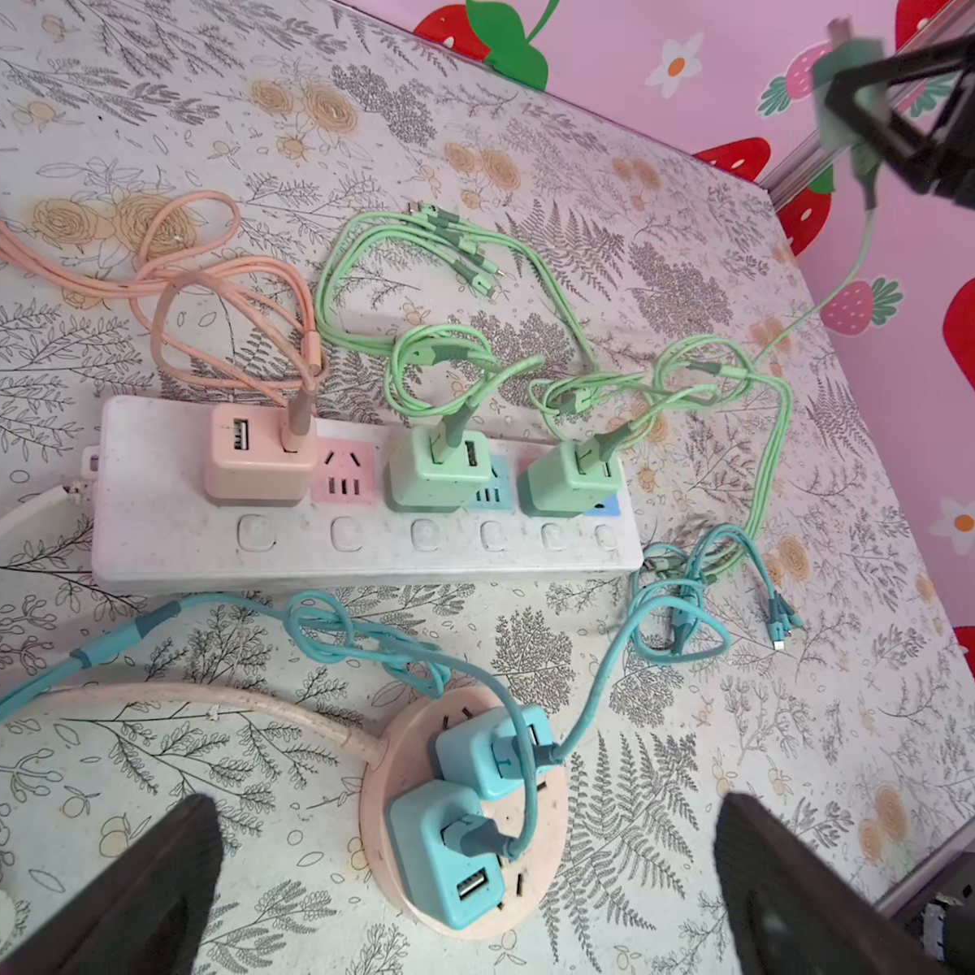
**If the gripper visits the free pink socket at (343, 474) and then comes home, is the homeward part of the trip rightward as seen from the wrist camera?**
Yes

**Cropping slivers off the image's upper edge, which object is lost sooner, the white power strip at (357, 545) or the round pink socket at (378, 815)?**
The white power strip

